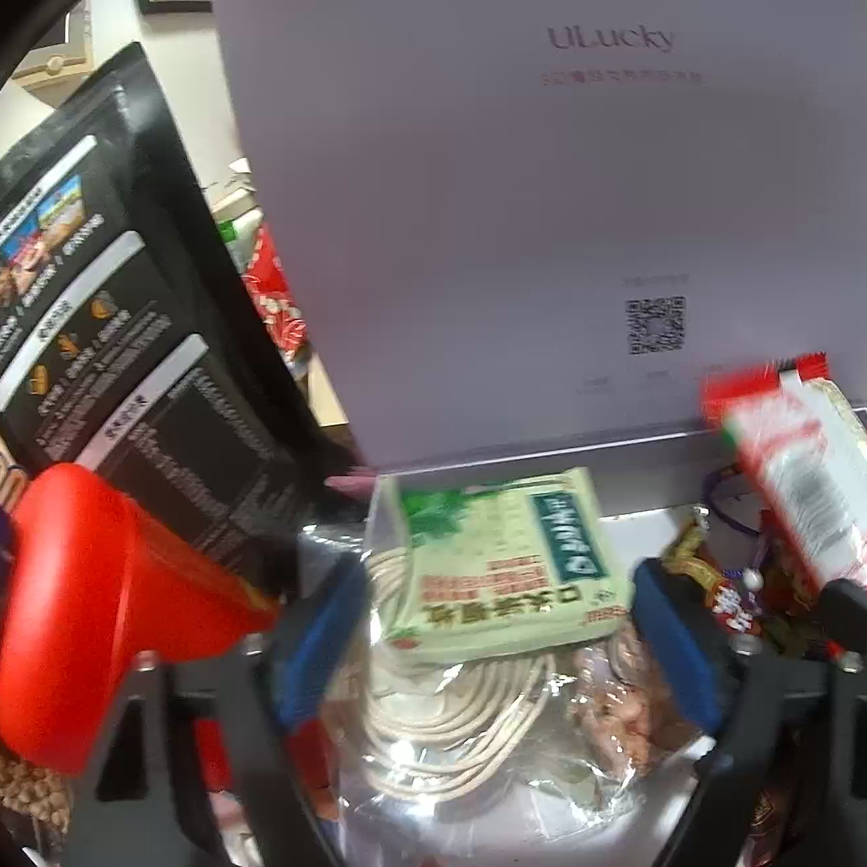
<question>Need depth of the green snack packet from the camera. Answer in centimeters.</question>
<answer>11.6 cm.</answer>
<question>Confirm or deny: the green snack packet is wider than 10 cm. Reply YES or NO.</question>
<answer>NO.</answer>
